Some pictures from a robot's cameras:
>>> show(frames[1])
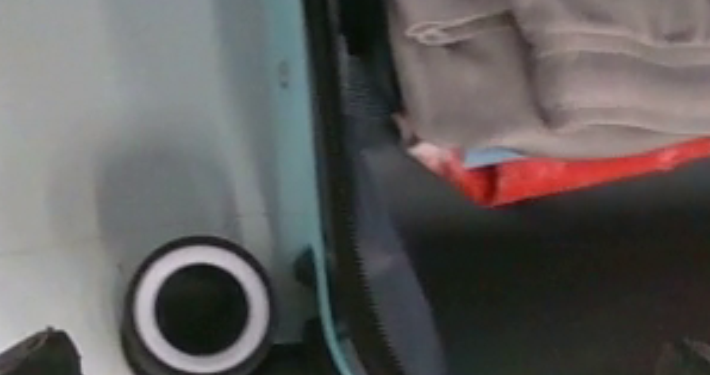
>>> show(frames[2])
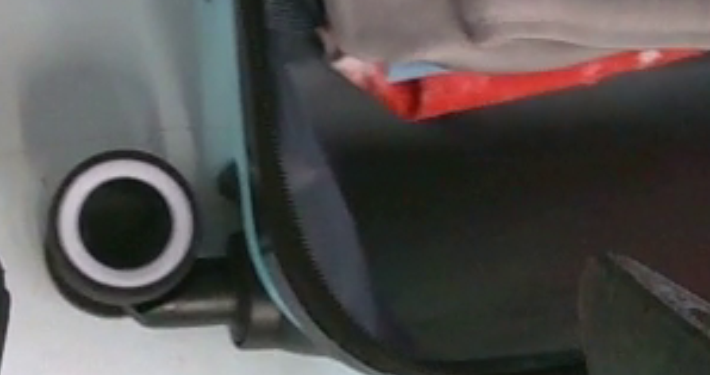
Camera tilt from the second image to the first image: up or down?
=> up
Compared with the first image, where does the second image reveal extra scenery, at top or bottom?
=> bottom
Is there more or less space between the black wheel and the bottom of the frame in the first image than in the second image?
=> less
